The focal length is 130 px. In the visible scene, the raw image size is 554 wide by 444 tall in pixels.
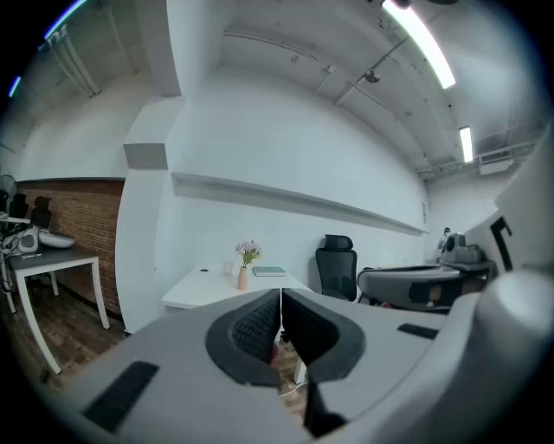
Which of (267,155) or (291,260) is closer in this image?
(267,155)

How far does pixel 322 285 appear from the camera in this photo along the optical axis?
110.2 centimetres

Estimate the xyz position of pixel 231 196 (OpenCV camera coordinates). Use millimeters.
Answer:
(-403, -224, 1085)

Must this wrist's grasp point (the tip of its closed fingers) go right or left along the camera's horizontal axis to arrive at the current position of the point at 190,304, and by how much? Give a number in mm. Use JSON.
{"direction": "left", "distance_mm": 378}

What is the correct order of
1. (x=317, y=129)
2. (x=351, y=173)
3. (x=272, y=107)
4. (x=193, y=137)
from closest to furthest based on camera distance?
(x=193, y=137) → (x=272, y=107) → (x=317, y=129) → (x=351, y=173)

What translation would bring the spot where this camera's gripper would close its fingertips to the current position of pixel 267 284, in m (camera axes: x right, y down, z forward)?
(-0.081, 0.365, 0.710)

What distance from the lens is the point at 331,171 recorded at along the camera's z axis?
4.112 feet

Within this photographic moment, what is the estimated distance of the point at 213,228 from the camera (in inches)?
40.33

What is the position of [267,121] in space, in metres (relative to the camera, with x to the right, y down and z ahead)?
(-0.096, -0.959, 1.067)

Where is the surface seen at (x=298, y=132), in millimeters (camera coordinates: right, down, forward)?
(205, -912, 1163)

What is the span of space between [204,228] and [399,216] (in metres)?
2.725

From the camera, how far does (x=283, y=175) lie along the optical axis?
3.540 ft

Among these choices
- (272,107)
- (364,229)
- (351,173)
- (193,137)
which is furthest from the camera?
(364,229)

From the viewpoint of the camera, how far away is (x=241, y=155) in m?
0.973

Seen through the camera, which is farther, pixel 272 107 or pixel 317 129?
pixel 317 129

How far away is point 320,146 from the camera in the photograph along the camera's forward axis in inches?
48.77

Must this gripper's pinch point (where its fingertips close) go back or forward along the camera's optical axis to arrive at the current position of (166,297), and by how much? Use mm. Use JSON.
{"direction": "forward", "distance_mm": 316}

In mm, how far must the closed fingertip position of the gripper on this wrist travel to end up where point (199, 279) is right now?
852

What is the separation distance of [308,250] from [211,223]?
94.3 cm

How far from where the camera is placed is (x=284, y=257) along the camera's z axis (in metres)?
1.202

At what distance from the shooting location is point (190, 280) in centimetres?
67.5

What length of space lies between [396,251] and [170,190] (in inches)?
130.03

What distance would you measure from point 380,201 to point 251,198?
1694 millimetres

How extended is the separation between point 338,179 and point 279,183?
27.10 inches

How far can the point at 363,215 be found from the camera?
158.7cm

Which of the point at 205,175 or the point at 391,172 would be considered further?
the point at 391,172

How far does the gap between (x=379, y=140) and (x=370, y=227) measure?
1.566 m
